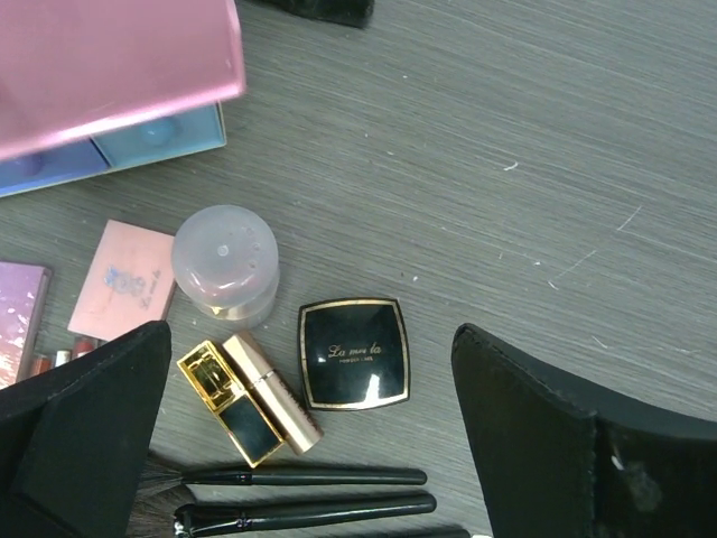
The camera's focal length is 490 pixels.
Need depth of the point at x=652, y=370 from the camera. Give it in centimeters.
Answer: The point at x=652, y=370 is at a depth of 33.8 cm.
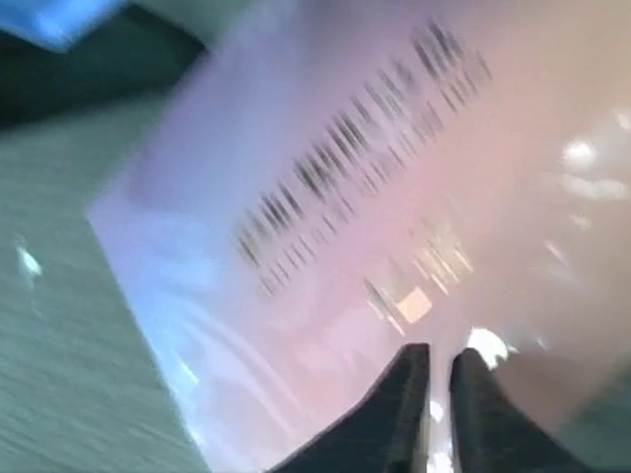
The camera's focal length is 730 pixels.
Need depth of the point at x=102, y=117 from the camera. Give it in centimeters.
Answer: The point at x=102, y=117 is at a depth of 27.7 cm.
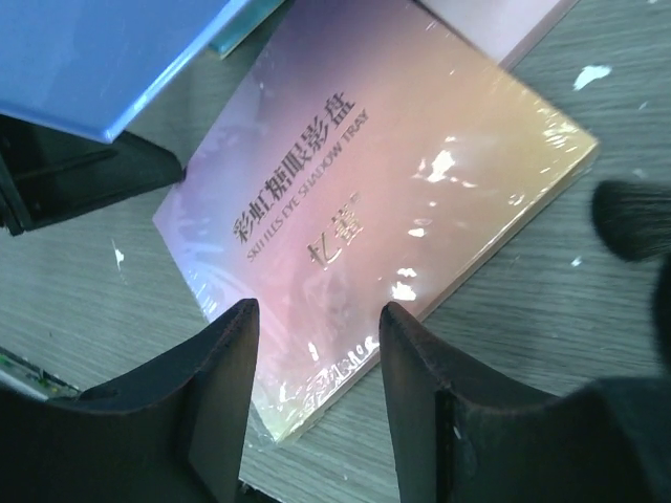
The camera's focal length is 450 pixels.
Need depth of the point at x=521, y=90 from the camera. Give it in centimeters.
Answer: The point at x=521, y=90 is at a depth of 15.7 cm.
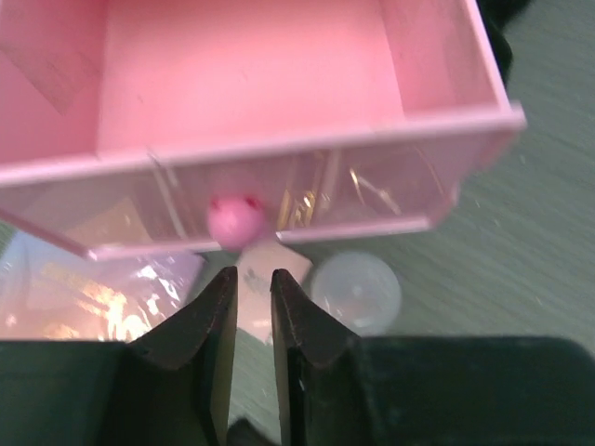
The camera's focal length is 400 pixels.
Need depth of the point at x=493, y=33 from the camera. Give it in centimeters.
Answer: The point at x=493, y=33 is at a depth of 36.8 cm.
